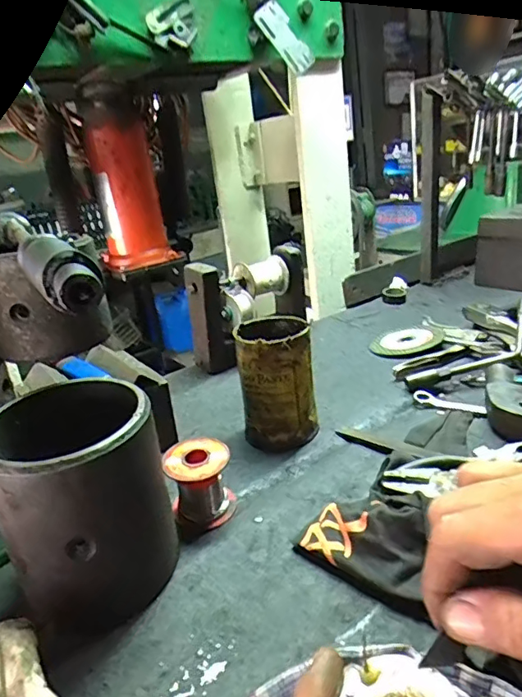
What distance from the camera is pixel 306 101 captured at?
0.906 m

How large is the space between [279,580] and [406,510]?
102 millimetres

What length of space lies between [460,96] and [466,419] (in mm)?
609

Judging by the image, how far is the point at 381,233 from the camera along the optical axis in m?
2.243

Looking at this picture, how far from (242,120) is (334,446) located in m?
0.910

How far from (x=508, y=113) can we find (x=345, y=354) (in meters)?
0.485

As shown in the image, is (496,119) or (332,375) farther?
(496,119)

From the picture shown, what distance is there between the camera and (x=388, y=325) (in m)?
0.839

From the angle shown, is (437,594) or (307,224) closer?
(437,594)

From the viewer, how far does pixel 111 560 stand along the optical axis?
1.093ft

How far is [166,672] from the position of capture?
1.046 ft

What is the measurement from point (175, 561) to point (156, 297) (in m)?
2.574

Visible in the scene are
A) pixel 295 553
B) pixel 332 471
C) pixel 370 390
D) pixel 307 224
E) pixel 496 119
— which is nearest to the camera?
pixel 295 553

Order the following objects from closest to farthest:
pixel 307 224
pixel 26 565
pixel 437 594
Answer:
pixel 437 594
pixel 26 565
pixel 307 224

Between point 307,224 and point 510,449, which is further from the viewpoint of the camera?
point 307,224

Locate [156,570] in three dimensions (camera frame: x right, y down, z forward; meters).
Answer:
(-0.074, 0.156, 0.368)

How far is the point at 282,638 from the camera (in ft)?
1.087

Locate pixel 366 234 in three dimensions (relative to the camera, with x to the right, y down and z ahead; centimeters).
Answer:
(26.1, -28.2, 129.6)

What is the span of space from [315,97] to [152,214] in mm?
346

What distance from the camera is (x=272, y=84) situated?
105.5 cm

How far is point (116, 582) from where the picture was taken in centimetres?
34.2

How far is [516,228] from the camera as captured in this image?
2.310 feet

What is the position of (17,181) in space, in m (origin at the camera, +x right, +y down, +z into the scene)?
(-1.140, -0.782, 2.450)
